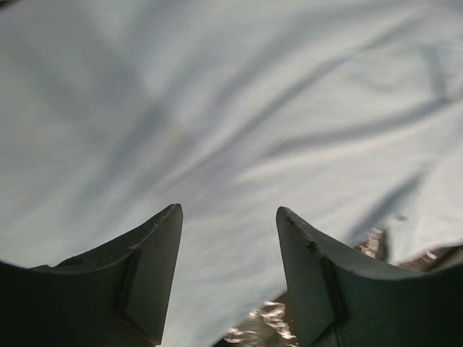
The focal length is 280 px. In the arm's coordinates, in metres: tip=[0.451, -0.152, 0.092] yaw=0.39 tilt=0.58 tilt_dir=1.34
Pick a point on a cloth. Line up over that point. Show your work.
Cloth: pixel (235, 110)
Going straight down, the gripper lands at: (192, 163)
Offset right in the image: about 0.034 m
Offset up in the image: about 0.039 m
Image right, in the arm's axes = (cos(yaw), sin(yaw)) = (cos(0.39), sin(0.39)) = (0.925, 0.380)
Image up, in the arm's axes = (-sin(yaw), cos(yaw)) = (-0.380, 0.925)
Move = offset right * image right + offset up * image up = 0.034 * (0.925, 0.380) + 0.039 * (-0.380, 0.925) = (0.017, 0.049) m
Goal = tip + move = (0.451, -0.152) + (0.017, 0.049) = (0.468, -0.103) m
Length of the move = sqrt(0.017^2 + 0.049^2) = 0.052 m
Lined up to begin with (within 0.02 m)? 0.052 >= 0.02, so no
